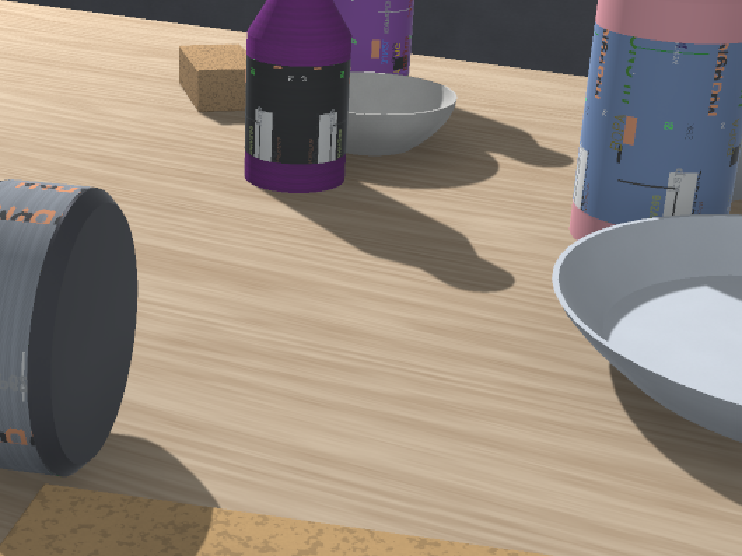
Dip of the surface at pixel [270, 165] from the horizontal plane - 89°
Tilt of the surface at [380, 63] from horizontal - 90°
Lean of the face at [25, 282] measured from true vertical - 44°
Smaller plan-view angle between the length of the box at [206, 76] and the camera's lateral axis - 73°
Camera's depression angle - 23°
